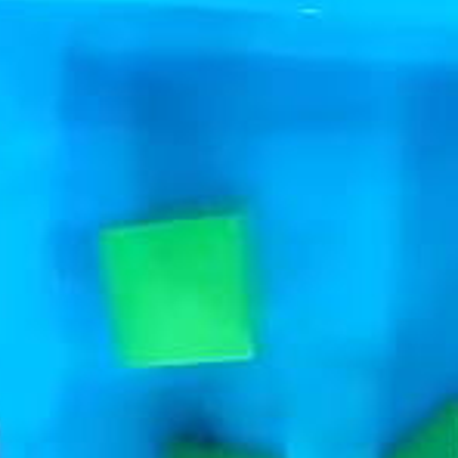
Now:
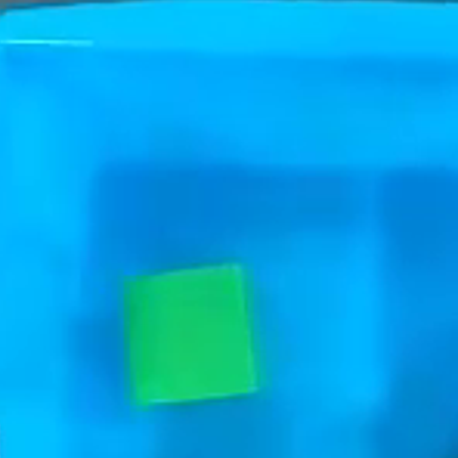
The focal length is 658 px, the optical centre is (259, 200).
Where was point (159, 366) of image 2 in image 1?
[146, 330]
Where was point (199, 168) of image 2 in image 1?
[187, 66]
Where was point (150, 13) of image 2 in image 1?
out of view
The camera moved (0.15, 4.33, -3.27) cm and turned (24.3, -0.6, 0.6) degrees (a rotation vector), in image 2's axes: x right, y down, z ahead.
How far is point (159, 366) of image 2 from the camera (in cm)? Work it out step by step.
In image 1: (146, 330)
Lens distortion: too large to triangulate
Depth by eye ≈ 14.4 cm
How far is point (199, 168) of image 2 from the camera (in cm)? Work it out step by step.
In image 1: (187, 66)
Lens distortion: small
With the camera's turn undone = (187, 66) rotated by (-24.3, 0.6, -0.6) degrees = (194, 350)
Disparity in y = 350 - 168 = 182 px
Pixels from centre = 350 - 200 = 150 px
Depth = (focal length · move down - pixels from centre · move ahead) / disparity = (658 · 4.33 - 150 · (-3.27)) / 182 = (2849.14 - (-490.5)) / 182 = 3339.64 / 182 = 18.3 cm
